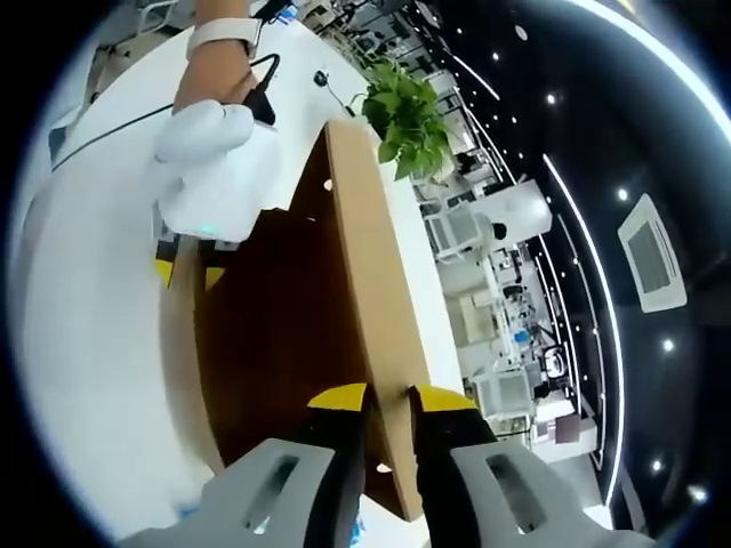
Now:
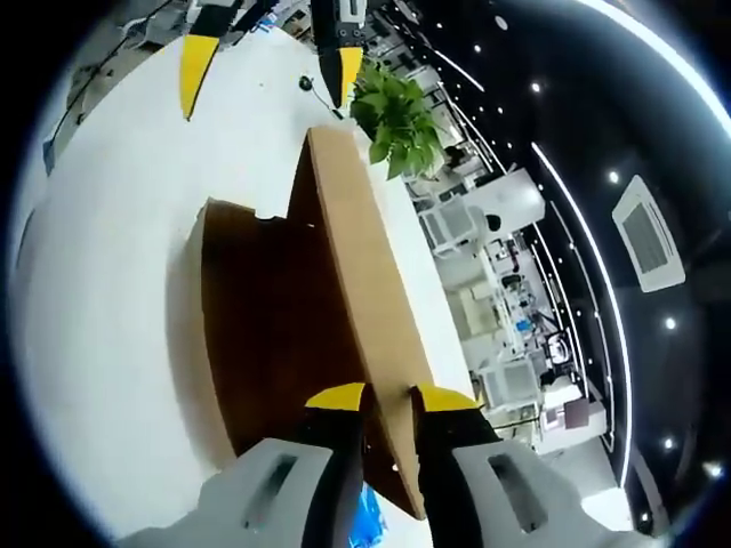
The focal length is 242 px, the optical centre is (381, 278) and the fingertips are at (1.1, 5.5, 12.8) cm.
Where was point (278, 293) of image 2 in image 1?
[273, 286]
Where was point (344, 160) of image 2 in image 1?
[358, 154]
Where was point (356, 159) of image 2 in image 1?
[370, 155]
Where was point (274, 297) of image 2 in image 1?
[269, 289]
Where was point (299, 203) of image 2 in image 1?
[305, 195]
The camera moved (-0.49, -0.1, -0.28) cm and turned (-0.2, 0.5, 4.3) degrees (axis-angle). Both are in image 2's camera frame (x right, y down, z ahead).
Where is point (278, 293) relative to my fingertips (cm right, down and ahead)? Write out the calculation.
Match in image 1: (273, 286)
Lens distortion: small
Corrected for the turn = (273, 286) rotated by (0.2, -0.5, -4.3) degrees = (271, 293)
Parallax in x = 271 − 278 = -7 px, too small to triangulate
Depth by eye ≈ 28.1 cm
Right of the camera ≈ -12.9 cm
Down from the camera ≈ 1.9 cm
Offset = (right, down, depth) − fingertips = (-12.9, 1.9, 28.1) − (1.1, 5.5, 12.8) = (-14.0, -3.6, 15.3) cm
Between the fingers? no
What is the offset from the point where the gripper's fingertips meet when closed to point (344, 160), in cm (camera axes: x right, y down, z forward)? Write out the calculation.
Match in image 1: (358, 154)
Lens distortion: small
Corrected for the turn = (358, 154) rotated by (0.2, -0.5, -4.3) degrees = (347, 155)
Parallax in y = 155 − 160 = -5 px, too small to triangulate
Depth by eye ≈ 15.9 cm
Right of the camera ≈ -2.7 cm
Down from the camera ≈ -8.6 cm
Offset = (right, down, depth) − fingertips = (-2.7, -8.6, 15.9) − (1.1, 5.5, 12.8) = (-3.8, -14.1, 3.1) cm
Between the fingers? no
